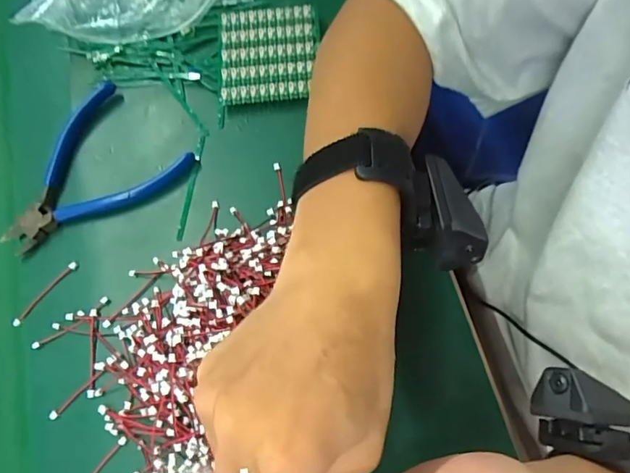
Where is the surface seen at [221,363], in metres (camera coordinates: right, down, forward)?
(-0.037, 0.051, 0.191)

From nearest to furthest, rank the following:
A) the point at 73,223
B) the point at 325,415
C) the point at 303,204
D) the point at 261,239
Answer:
1. the point at 325,415
2. the point at 303,204
3. the point at 261,239
4. the point at 73,223

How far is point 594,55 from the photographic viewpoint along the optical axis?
27.3 cm

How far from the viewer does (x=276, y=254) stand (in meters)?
0.31

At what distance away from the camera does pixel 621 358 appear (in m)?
0.35

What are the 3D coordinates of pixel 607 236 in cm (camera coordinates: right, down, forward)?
(18.5, 0.1, 29.8)

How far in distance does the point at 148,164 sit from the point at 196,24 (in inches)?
5.24

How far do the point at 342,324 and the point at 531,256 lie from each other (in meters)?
0.30

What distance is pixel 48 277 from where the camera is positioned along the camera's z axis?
0.35 m

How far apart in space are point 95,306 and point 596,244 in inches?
13.36

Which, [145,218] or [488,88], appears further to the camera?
[145,218]

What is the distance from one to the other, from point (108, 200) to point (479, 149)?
0.52 metres

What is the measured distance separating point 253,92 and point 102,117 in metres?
0.13

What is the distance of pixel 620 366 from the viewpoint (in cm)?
35.0

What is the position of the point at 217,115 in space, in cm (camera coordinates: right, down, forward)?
(-7.7, -9.6, 39.4)

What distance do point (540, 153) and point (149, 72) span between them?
317 millimetres

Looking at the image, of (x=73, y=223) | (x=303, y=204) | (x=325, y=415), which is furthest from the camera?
(x=73, y=223)

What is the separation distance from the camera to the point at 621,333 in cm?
32.4

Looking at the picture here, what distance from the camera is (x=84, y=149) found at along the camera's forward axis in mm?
388

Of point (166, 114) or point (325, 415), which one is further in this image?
point (166, 114)

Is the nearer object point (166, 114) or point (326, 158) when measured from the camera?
point (326, 158)

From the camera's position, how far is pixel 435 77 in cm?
32.3

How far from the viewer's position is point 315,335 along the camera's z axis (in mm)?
187
